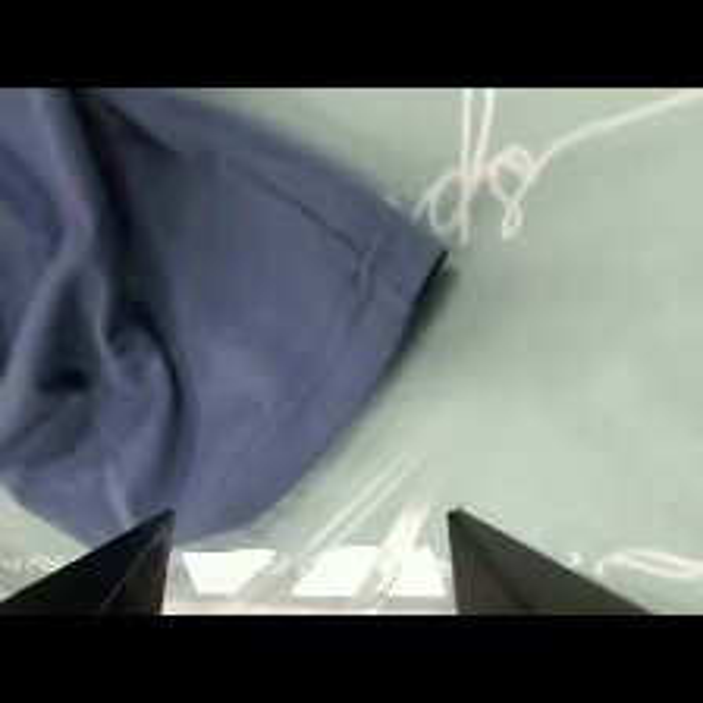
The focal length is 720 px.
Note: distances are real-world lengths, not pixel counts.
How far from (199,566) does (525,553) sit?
195 mm

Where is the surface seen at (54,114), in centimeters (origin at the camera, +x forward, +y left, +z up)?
(25.6, 8.9, 9.8)

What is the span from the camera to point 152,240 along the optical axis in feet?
0.883

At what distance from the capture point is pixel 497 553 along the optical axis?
163 mm

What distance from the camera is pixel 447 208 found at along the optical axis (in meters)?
0.207

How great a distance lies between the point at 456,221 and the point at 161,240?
0.114 m

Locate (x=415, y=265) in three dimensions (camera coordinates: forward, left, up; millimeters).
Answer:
(217, -33, 38)

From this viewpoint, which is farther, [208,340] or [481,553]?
[208,340]

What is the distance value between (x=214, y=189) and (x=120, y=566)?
14.6cm

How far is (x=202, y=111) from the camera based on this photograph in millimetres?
235

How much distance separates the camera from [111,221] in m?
0.268

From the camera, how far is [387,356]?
9.18 inches

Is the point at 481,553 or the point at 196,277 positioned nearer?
the point at 481,553

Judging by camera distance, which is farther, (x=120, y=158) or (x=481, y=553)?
(x=120, y=158)

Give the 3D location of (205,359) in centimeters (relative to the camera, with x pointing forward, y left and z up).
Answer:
(27.6, 3.8, 1.2)

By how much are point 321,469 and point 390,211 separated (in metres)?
0.099

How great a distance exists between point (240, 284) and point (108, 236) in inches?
2.17

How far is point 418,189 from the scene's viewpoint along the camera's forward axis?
0.688ft

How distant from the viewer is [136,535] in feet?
0.566

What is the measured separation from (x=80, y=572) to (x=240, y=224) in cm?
14.1

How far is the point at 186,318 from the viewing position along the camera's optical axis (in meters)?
0.275
